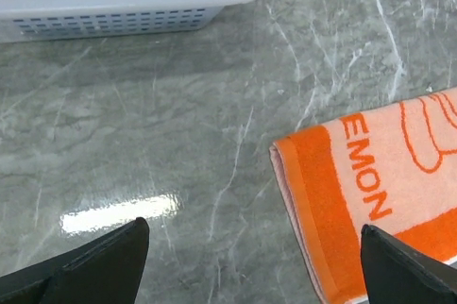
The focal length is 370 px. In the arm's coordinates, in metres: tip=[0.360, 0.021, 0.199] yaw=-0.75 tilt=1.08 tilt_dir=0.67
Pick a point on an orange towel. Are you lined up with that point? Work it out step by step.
Orange towel: pixel (454, 168)
Where the gripper would land if lowered straight down: (206, 243)
Error right in the picture ≈ 0.262 m
Error up in the picture ≈ 0.084 m
Picture right, in the arm's axes = (cos(yaw), sin(yaw)) = (cos(-0.75), sin(-0.75)) = (0.732, -0.682)
Picture up, in the arm's axes = (-sin(yaw), cos(yaw)) = (0.682, 0.732)
Move = error right * picture right + error up * picture up = 0.262 * (0.732, -0.682) + 0.084 * (0.682, 0.732) = (0.249, -0.117) m
Goal = tip + move = (0.360, 0.021) + (0.249, -0.117) = (0.609, -0.096) m
Distance to move = sqrt(0.249^2 + (-0.117)^2) = 0.275 m
Lined up (within 0.02 m)? 0.275 >= 0.02, so no
